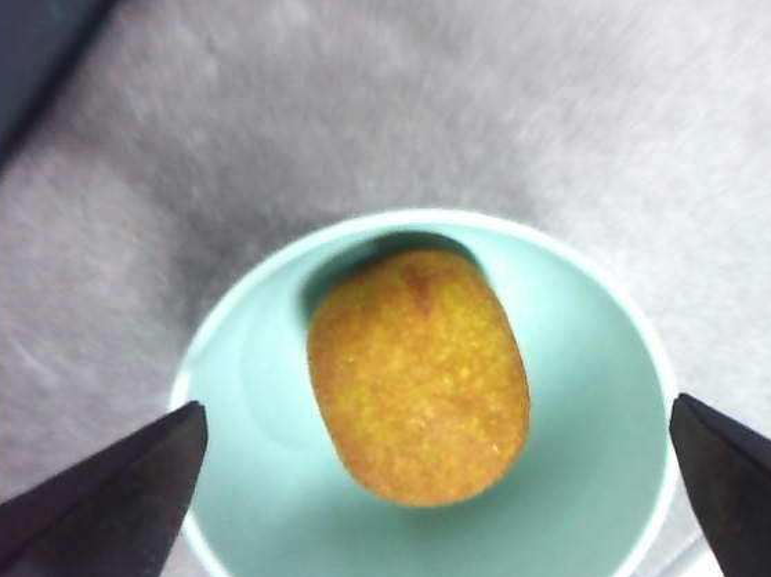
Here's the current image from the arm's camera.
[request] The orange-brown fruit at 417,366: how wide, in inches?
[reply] Probably around 2.2 in.
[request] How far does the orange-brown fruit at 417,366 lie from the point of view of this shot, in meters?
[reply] I'd estimate 0.156 m.
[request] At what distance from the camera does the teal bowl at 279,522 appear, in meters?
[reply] Close to 0.179 m.
